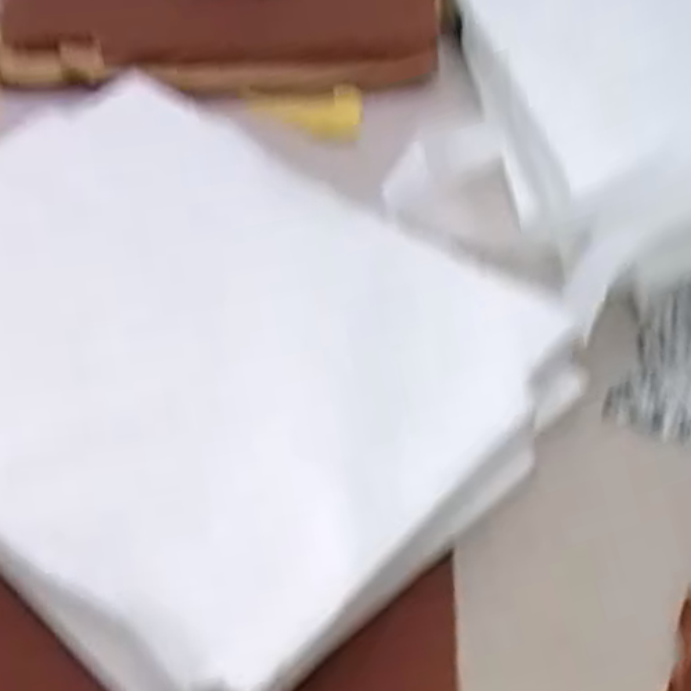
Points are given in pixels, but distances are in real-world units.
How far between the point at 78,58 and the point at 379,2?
5.79 inches

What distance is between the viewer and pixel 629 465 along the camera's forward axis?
38.7cm

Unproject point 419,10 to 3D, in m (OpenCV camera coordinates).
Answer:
(0.037, -0.160, 0.541)

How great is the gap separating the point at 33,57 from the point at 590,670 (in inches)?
15.25

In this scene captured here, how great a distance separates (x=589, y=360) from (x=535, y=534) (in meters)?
0.079

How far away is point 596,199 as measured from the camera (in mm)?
419

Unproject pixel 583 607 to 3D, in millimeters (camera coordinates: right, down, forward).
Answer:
(79, 87, 346)

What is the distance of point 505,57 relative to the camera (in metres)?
0.520

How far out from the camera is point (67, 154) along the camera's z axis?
18.23 inches

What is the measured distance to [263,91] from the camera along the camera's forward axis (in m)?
0.534

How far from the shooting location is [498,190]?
1.576 ft

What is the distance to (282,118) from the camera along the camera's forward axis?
0.525 metres

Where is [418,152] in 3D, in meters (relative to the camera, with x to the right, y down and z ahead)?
(0.034, -0.087, 0.506)

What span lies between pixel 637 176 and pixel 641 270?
0.040m

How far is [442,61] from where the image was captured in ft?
1.797

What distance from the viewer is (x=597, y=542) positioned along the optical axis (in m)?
0.362
